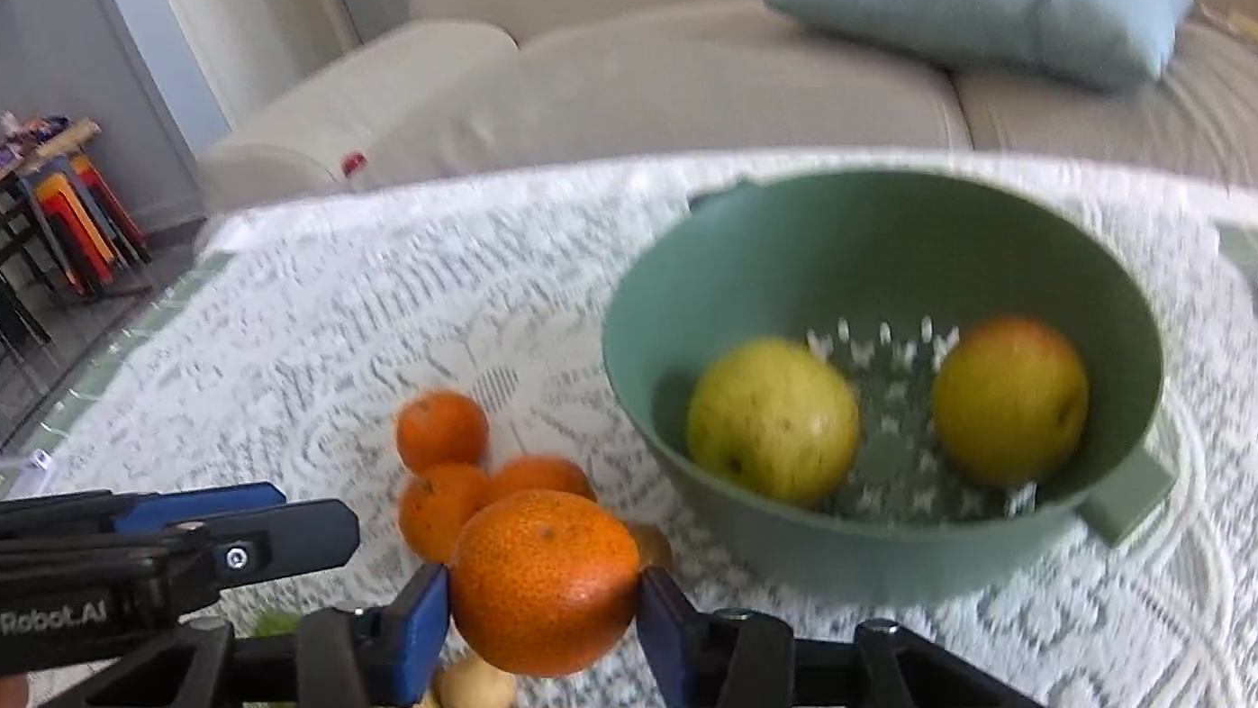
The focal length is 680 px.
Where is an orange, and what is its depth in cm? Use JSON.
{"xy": [543, 572], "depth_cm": 12.8}
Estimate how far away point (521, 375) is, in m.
0.36
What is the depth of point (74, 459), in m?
0.48
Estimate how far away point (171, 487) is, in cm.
39.4
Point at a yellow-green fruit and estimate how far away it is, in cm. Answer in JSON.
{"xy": [773, 422], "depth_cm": 20.9}
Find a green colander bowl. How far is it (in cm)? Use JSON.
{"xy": [888, 259], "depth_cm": 26.8}
